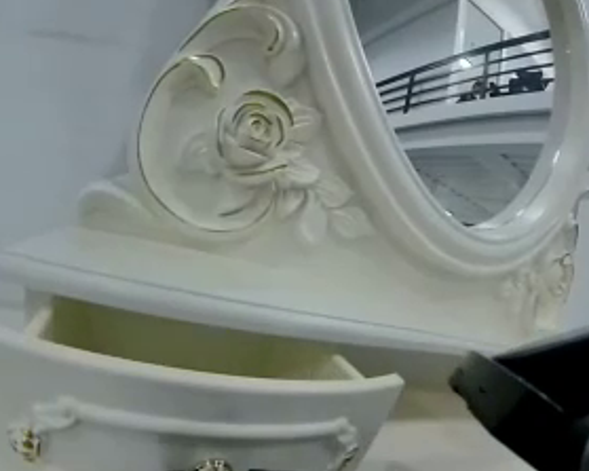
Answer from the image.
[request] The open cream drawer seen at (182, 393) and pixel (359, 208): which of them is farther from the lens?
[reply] pixel (359, 208)
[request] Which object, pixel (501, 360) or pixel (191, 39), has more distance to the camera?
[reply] pixel (191, 39)
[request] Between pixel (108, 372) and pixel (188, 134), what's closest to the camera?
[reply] pixel (108, 372)
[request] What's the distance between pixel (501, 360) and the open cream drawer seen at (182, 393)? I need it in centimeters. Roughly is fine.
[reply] about 15 cm
